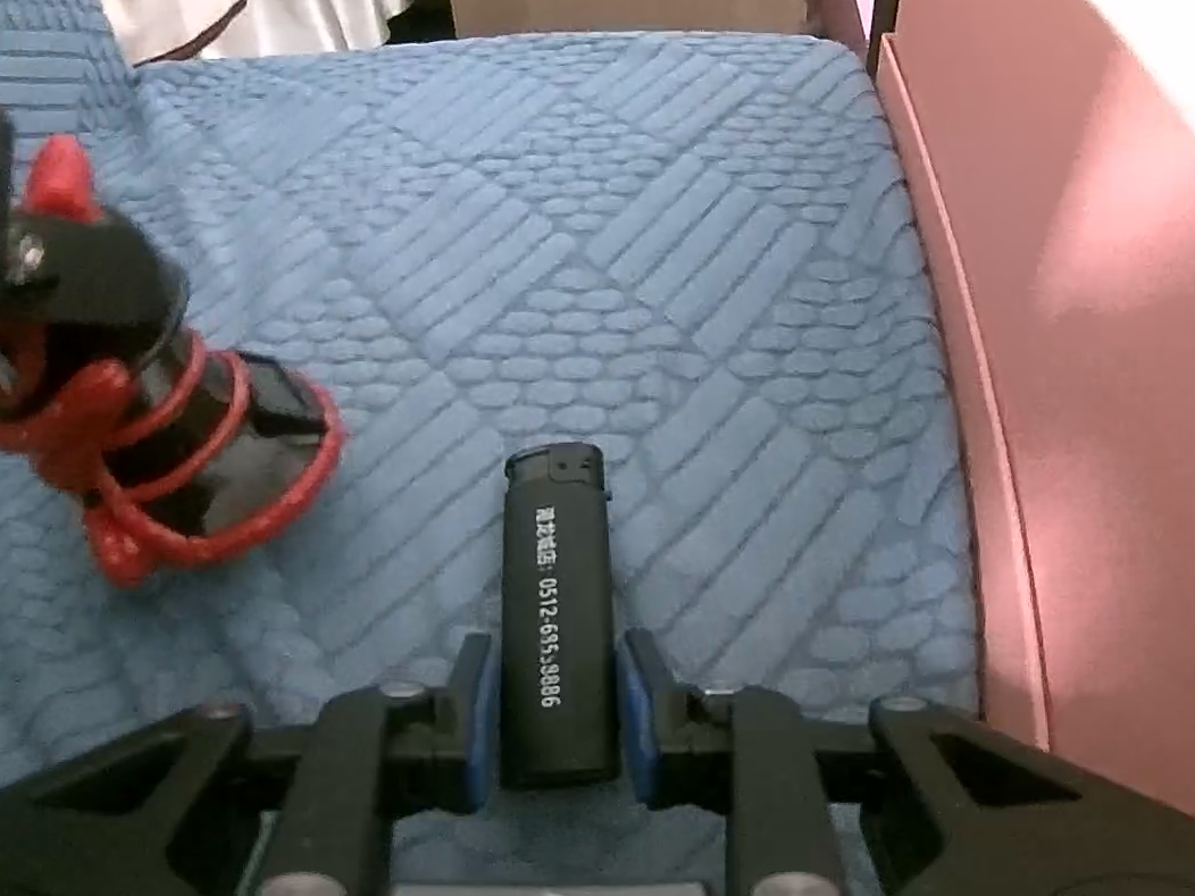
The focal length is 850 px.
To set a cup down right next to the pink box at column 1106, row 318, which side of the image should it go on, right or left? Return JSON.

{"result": "right"}

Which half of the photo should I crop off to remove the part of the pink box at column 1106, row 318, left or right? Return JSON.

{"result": "right"}

